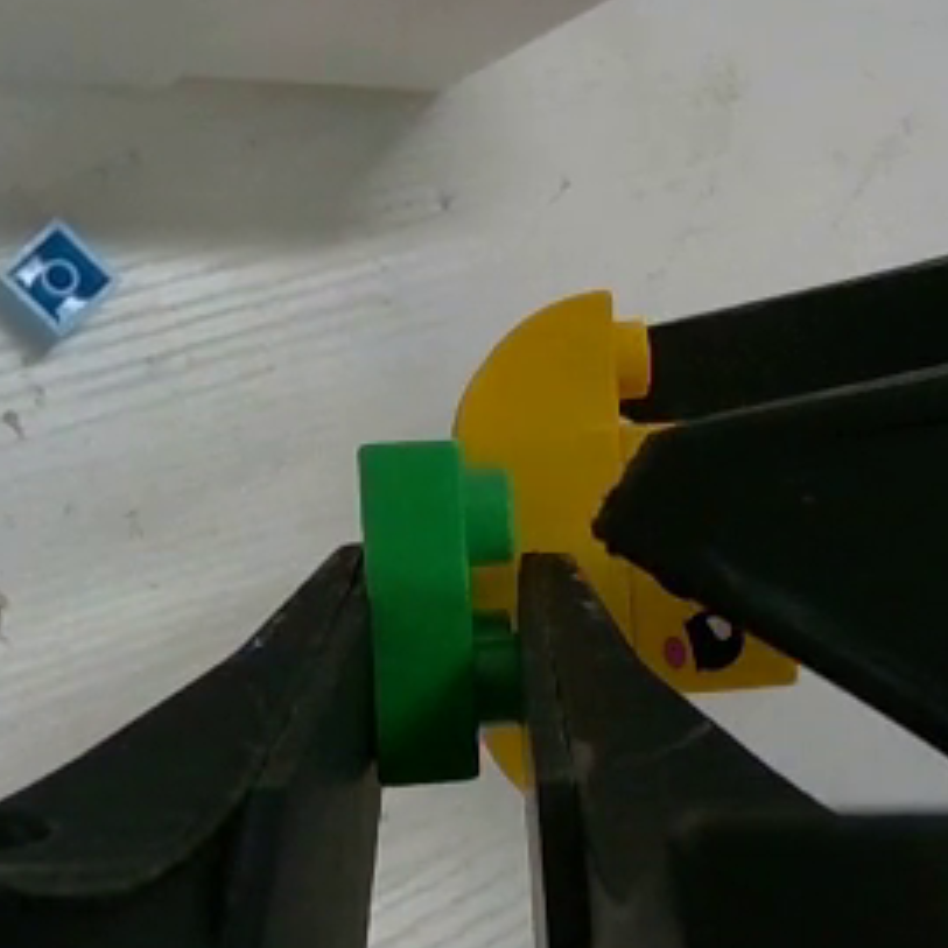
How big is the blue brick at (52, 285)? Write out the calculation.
True span ≈ 1.9 cm
Endpoints: (18, 320), (90, 248)
Span in the image = √((90 - 18)² + (320 - 248)²) = 102 px
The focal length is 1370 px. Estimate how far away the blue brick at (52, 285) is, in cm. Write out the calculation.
Depth = focal length × true span / span in the image = 1370 × 1.9 / 102 = 25.5 cm
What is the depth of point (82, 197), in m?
0.258
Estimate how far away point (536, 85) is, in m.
0.318
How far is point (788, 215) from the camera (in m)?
0.353
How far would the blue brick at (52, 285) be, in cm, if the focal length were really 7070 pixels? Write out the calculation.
Depth = focal length × true span / span in the image = 7070 × 1.9 / 102 = 131.7 cm
